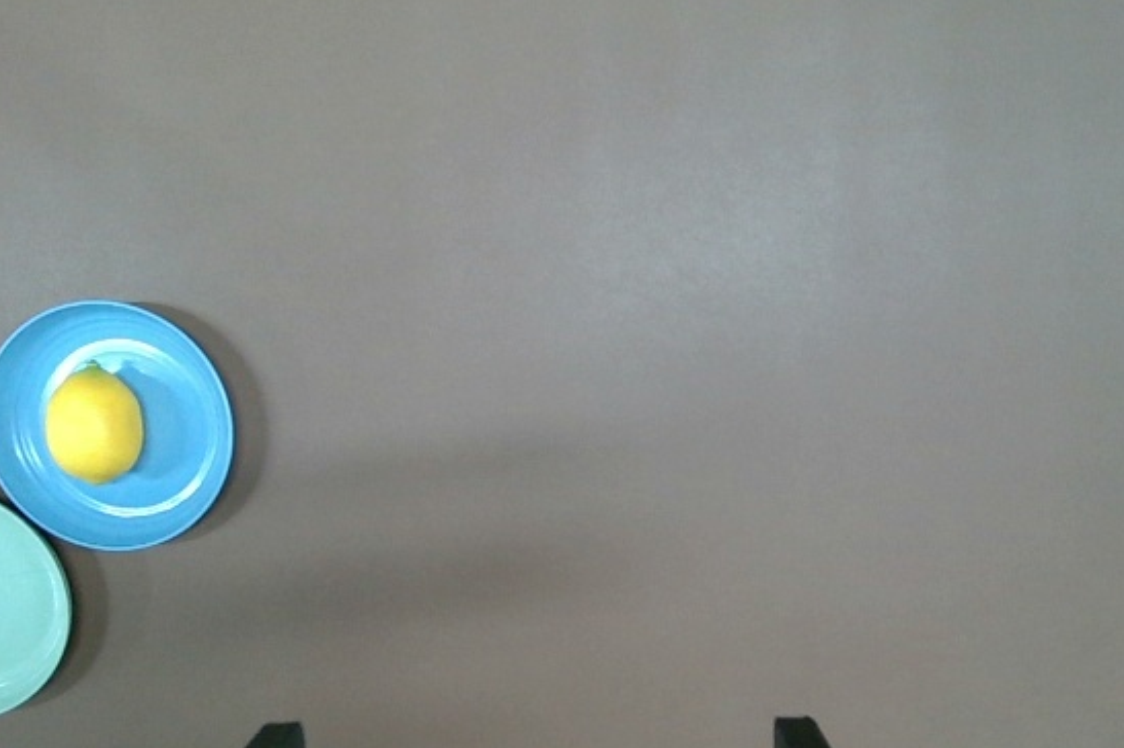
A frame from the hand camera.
Question: After a horizontal flip of this frame, like a selfie preview, where would the lemon appear: right or left?
Answer: right

Question: Which way, left or right, should the blue plate seen at x=171, y=488 be pushed, as seen from the camera, to bring it to the middle of the picture?
Answer: right

Question: Splitting the image down the middle and listing items per half, on which half's list, left or right, does the lemon not appear?
Answer: right

Question: Which one is the better candidate to cover up the other by being placed over it, the lemon or the blue plate seen at x=171, y=488?
Answer: the blue plate

Question: Splitting the photo down the middle, which half would be wrong to throw away if the blue plate seen at x=171, y=488 is needed, right or left?
Answer: left

